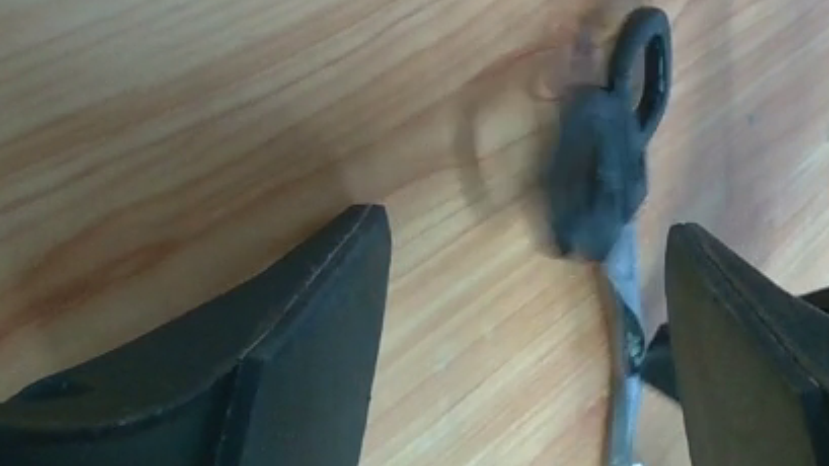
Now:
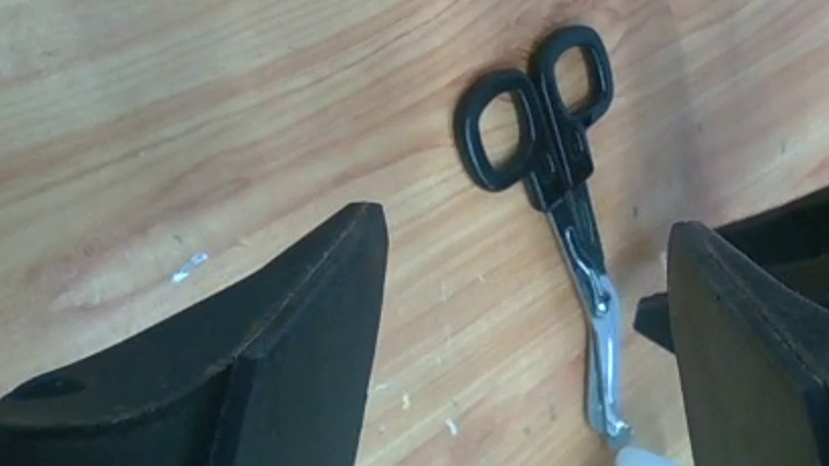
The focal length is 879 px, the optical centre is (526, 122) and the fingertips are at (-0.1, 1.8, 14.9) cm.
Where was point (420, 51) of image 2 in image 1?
[435, 36]
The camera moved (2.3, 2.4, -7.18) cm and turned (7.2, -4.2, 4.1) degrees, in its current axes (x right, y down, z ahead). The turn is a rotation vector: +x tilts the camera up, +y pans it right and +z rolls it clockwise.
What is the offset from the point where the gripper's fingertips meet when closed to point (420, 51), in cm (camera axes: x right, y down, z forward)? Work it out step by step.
In image 1: (435, 36)
Lens distortion: small
Without the rotation = (435, 36) rotated by (-7.2, 4.2, -4.1) degrees = (498, 151)
Parallax in y = 151 - 51 = 100 px
Pixels from centre = 151 - 122 = 29 px
Depth = (focal length * move down - pixels from centre * move ahead) / parallax = (879 * 2.4 - 29 * (-7.18)) / 100 = (2109.6 - (-208.22)) / 100 = 2317.82 / 100 = 23.2 cm
Right of the camera = (x - centre x) * depth / focal length = (420 - 526) * 23.2 / 879 = -2.8 cm
Down from the camera = (y - centre y) * depth / focal length = (51 - 122) * 23.2 / 879 = -1.9 cm
From the fingertips = (right, down, depth) - fingertips = (-2.8, -1.9, 23.2) - (-0.1, 1.8, 14.9) = (-2.7, -3.7, 8.3) cm
Between the fingers? no
